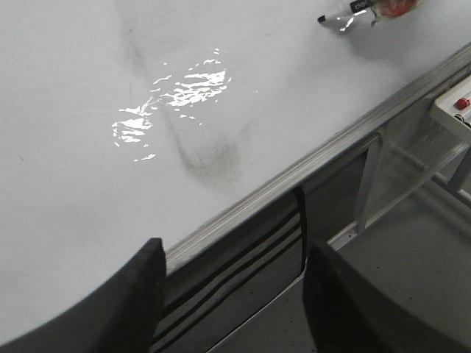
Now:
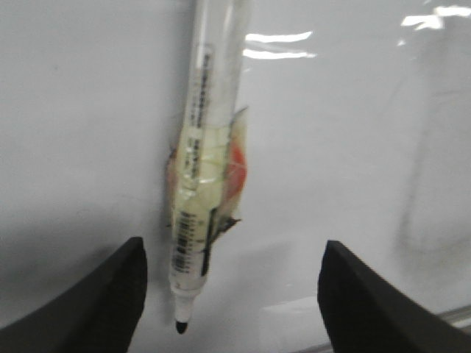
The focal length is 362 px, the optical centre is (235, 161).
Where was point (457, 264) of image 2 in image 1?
[231, 166]
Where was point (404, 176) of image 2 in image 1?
[165, 129]
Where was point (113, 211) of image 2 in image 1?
[6, 204]
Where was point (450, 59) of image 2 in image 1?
[150, 64]
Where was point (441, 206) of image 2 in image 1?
[198, 137]
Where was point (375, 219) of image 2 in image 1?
[163, 157]
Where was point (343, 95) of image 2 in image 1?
[103, 100]
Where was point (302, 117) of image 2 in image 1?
[87, 118]
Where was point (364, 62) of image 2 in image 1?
[105, 82]
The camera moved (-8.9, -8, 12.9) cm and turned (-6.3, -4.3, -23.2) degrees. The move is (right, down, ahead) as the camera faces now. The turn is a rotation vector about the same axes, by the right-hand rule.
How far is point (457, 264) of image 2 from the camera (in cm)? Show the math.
Match in image 1: (231, 166)
Lens distortion: small
With the camera's turn undone = (231, 166) rotated by (6.3, 4.3, 23.2) degrees = (264, 131)
Parallax in x = 264 − 457 = -193 px
Pixels from centre = 264 − 235 = 29 px
Depth = (focal length × move right − pixels from centre × move ahead) ÷ parallax = (362 × (-8.9) − 29 × 12.9) ÷ (-193) = (-3221.8 − 374.1) ÷ (-193) = -3595.9 ÷ (-193) = 18.6 cm
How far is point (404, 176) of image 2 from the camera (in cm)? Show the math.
Match in image 1: (165, 129)
Lens distortion: small
With the camera's turn undone = (165, 129) rotated by (6.3, 4.3, 23.2) degrees = (217, 70)
Parallax in x = 217 − 404 = -187 px
Pixels from centre = 217 − 235 = -18 px
Depth = (focal length × move right − pixels from centre × move ahead) ÷ parallax = (362 × (-8.9) − (-18) × 12.9) ÷ (-187) = (-3221.8 − (-232.2)) ÷ (-187) = -2989.6 ÷ (-187) = 16.0 cm
